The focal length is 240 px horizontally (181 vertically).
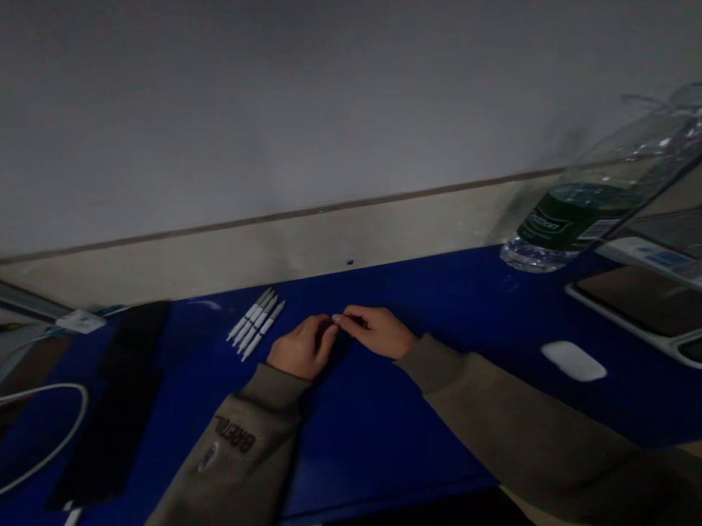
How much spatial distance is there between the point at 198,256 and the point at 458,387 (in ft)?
1.47

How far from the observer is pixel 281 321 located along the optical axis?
400 mm

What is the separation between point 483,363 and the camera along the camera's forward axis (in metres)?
0.28

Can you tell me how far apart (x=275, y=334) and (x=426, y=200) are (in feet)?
1.27

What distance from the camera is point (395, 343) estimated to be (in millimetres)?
305

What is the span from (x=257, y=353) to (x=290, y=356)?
103mm

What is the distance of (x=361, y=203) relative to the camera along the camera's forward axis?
380 millimetres

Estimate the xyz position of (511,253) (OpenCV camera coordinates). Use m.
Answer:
(0.300, -0.023, 0.482)

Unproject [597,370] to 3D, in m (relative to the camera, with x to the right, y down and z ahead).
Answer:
(0.300, 0.175, 0.320)

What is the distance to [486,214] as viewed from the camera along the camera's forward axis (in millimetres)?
487

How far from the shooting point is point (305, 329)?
0.31m

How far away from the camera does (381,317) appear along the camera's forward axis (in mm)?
330

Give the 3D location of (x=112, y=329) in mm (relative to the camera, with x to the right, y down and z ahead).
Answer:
(-451, 167, 406)

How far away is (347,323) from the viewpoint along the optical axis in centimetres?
32.8

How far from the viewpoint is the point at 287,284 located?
0.48 m

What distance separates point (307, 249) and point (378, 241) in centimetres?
13.8
